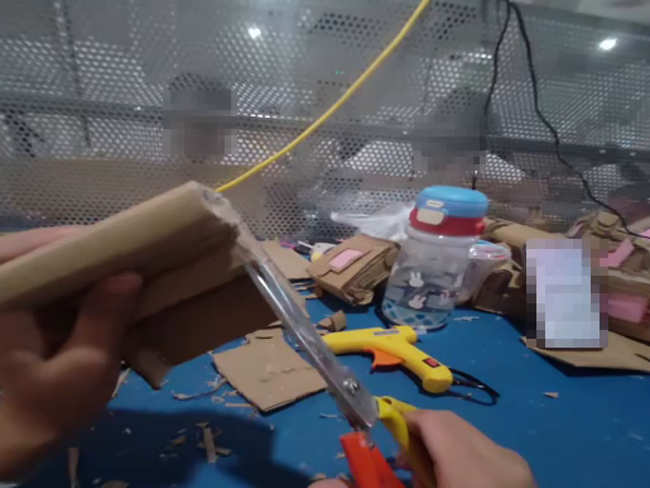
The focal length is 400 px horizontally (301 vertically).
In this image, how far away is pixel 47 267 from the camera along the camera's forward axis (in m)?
0.14

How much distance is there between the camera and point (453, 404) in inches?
13.25

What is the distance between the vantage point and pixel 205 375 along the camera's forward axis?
33.7cm

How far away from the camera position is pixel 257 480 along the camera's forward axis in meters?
0.24

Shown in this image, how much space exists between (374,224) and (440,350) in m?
0.32

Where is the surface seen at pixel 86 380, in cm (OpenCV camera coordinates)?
(-10.4, 7.9, 16.6)

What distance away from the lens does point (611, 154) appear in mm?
781

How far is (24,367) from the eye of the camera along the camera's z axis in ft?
0.51

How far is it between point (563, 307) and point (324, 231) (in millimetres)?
452

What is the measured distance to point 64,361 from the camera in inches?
6.24

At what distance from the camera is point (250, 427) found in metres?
0.28

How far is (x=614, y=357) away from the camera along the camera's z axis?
43.1 cm

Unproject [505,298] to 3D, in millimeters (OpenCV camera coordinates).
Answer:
(231, 95, 512)

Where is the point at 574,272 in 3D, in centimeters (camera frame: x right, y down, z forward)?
(27.6, 4.4, 44.8)
